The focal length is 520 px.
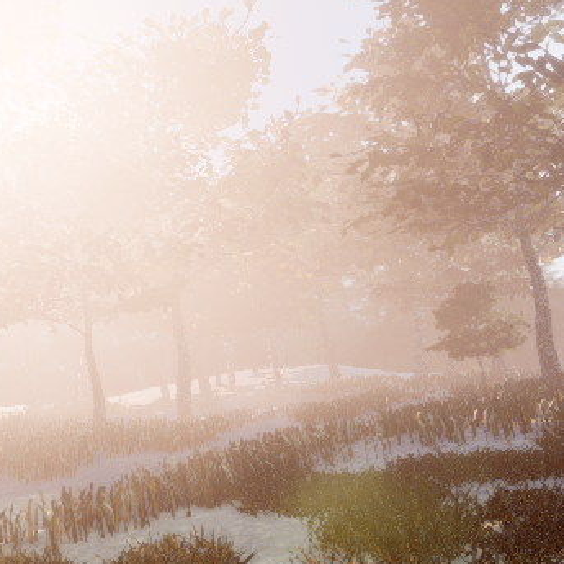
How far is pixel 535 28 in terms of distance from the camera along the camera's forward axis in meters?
31.9

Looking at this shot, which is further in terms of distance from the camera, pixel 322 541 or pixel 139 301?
pixel 139 301

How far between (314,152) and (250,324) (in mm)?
23471

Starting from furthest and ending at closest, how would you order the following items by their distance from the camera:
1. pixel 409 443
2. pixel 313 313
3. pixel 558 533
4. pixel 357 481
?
pixel 313 313 → pixel 409 443 → pixel 357 481 → pixel 558 533

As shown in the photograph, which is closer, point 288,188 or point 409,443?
point 409,443

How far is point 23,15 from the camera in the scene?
44816 mm

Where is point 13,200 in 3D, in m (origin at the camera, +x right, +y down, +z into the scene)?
(-19.10, -5.79, 35.14)

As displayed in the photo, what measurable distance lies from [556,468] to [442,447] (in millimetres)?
5364

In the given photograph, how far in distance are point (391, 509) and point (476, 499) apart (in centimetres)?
169

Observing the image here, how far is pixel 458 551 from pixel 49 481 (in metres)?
20.1

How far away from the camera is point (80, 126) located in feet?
145

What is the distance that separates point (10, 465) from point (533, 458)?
22.7 m

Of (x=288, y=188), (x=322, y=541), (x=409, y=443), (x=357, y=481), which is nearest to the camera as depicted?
(x=322, y=541)

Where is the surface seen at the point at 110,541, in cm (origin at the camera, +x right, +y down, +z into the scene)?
(-395, 599, 1112)

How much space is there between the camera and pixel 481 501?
37.2 ft

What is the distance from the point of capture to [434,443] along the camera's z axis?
754 inches

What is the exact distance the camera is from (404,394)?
45076 millimetres

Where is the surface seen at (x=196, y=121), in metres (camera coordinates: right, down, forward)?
(-8.01, -14.34, 48.05)

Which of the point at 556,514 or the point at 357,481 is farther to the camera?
the point at 357,481

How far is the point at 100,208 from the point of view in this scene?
129 feet

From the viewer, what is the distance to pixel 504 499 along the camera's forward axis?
33.1 ft

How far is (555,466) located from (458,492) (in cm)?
267

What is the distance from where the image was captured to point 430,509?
33.3 ft
